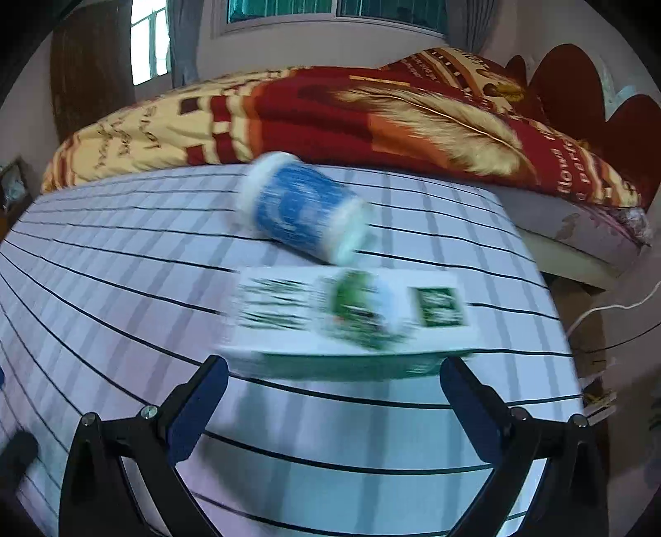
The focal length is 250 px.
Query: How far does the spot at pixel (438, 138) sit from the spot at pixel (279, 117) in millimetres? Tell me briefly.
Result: About 225 mm, straight-line.
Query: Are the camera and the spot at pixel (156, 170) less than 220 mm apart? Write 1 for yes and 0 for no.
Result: 0
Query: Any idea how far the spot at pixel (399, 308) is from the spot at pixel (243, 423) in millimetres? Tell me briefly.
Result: Around 103 mm.
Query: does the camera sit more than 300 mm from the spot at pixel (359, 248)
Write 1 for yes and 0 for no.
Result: 0
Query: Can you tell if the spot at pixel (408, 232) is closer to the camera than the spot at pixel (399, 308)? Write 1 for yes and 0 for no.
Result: 0
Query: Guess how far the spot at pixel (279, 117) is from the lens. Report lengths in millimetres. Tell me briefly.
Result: About 298 mm.
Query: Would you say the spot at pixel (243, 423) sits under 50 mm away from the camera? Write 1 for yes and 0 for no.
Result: 0
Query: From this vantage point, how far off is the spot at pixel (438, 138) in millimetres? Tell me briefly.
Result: Approximately 287 mm.
